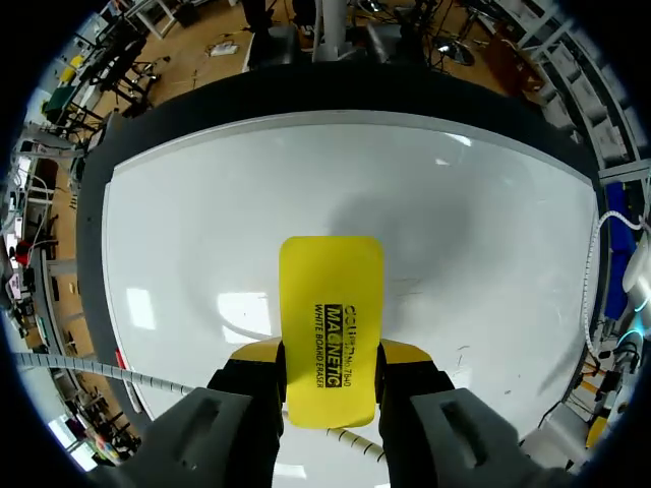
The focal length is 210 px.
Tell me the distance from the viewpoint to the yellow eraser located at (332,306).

8.8cm, roughly.

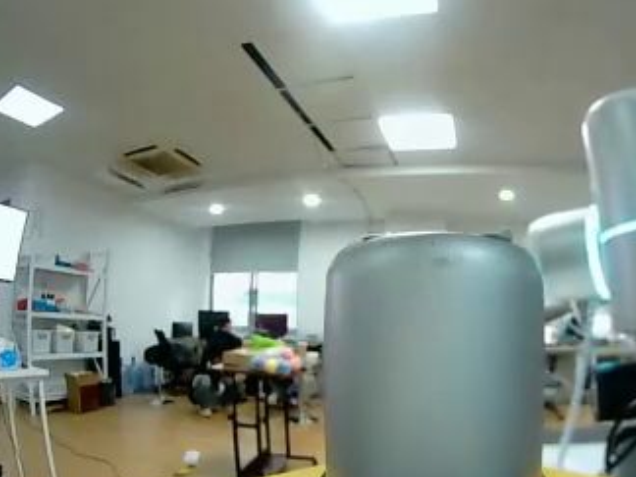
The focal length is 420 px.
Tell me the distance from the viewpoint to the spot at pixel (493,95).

270.1cm, roughly.

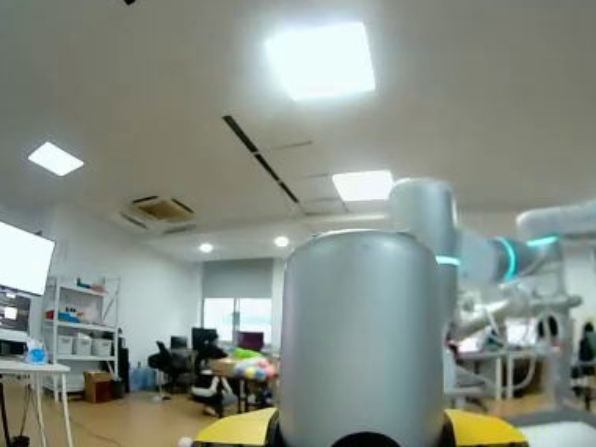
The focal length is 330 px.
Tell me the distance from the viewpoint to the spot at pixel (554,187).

293.5cm, roughly.

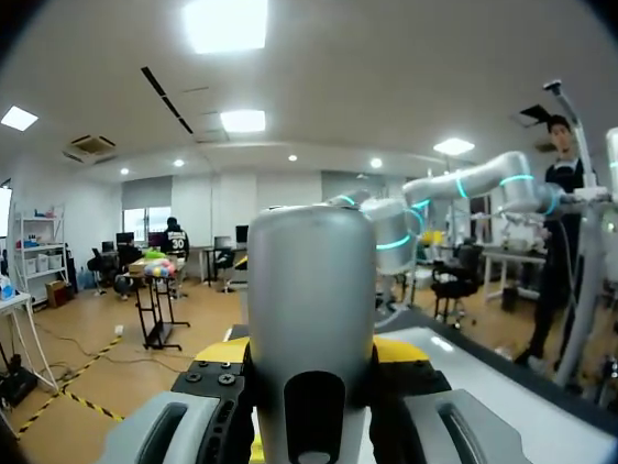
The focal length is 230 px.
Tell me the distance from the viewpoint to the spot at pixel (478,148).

340.7cm, roughly.

